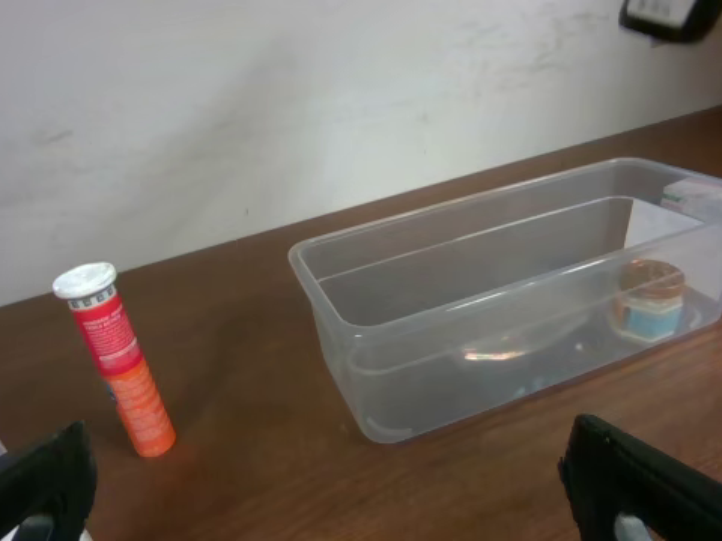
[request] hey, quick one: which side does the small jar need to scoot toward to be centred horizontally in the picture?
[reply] Left
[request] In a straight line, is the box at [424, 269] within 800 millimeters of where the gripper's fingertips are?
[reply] Yes
